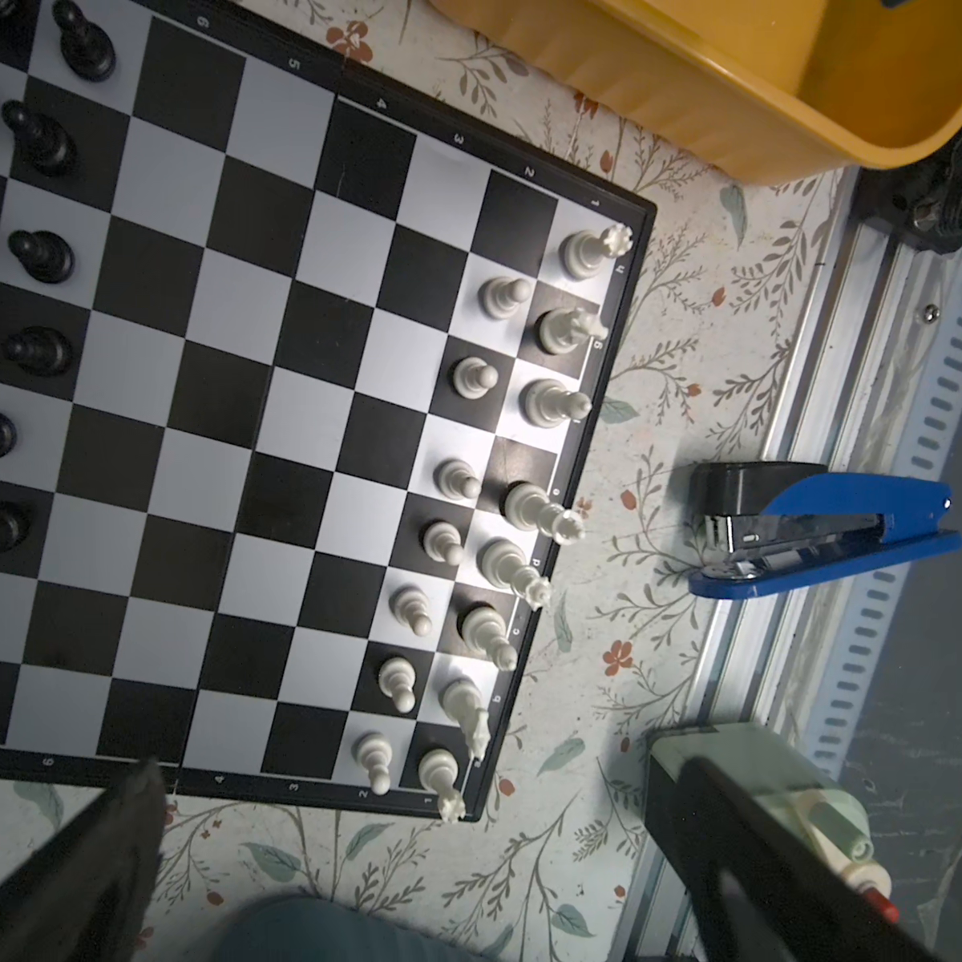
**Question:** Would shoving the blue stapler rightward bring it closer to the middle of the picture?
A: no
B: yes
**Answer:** A

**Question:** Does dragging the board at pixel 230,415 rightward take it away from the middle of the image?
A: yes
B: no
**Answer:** B

